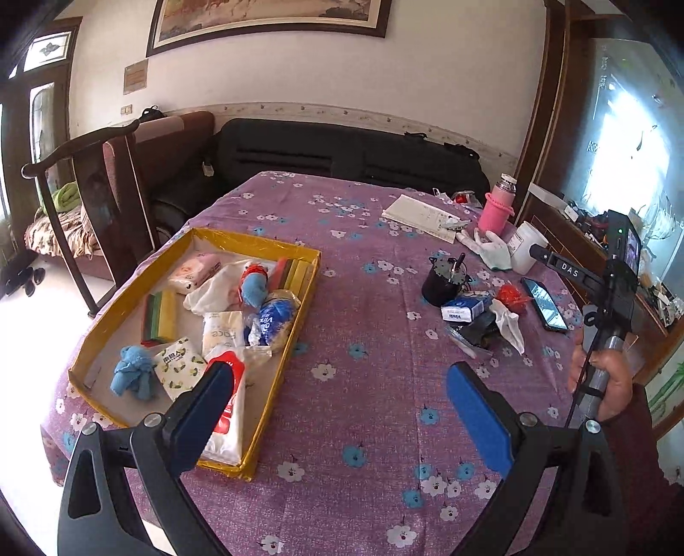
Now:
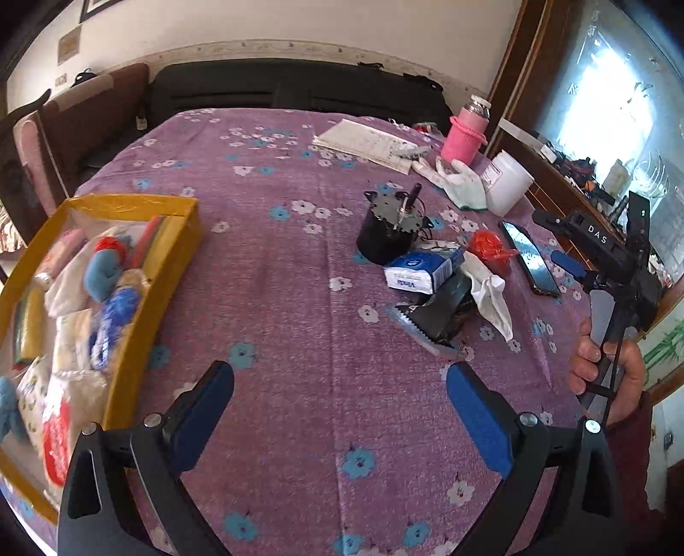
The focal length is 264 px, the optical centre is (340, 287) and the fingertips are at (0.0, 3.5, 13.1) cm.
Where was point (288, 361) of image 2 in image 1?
[386, 356]
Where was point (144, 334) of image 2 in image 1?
[296, 330]
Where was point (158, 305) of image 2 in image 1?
[303, 315]
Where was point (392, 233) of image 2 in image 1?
[448, 284]
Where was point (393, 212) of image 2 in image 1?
[447, 271]
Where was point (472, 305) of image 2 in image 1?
[496, 331]
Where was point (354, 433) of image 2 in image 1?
[426, 399]
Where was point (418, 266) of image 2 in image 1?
[463, 305]
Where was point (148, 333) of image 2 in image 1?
[298, 331]
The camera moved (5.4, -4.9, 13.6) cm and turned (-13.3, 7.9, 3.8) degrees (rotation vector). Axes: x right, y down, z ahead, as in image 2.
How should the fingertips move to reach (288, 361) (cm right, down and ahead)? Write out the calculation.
Match in image 1: (386, 356)
Lens distortion: small
Without the rotation = (386, 356) rotated by (13.3, -7.9, -3.8) degrees = (350, 291)
Shift in y = 291 - 361 = -70 px
Pixels from centre = 291 - 287 = 4 px
Depth = (focal length * move down - pixels from centre * move ahead) / shift = (264 * (-4.9) - 4 * 13.6) / (-70) = (-1293.6 - 54.4) / (-70) = -1348 / (-70) = 19.3 cm
Right of the camera ≈ -3.9 cm
Down from the camera ≈ 5.7 cm
From the fingertips = (right, down, depth) - fingertips = (-3.9, 5.7, 19.3) - (0.0, 3.5, 13.1) = (-3.9, 2.2, 6.2) cm
Between the fingers? no
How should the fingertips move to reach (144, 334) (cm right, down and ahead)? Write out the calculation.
Match in image 1: (296, 330)
Lens distortion: too large to triangulate
Depth by eye ≈ 15.1 cm
Right of the camera ≈ -14.4 cm
Down from the camera ≈ 3.4 cm
From the fingertips = (right, down, depth) - fingertips = (-14.4, 3.4, 15.1) - (0.0, 3.5, 13.1) = (-14.4, -0.1, 2.0) cm
Between the fingers? no
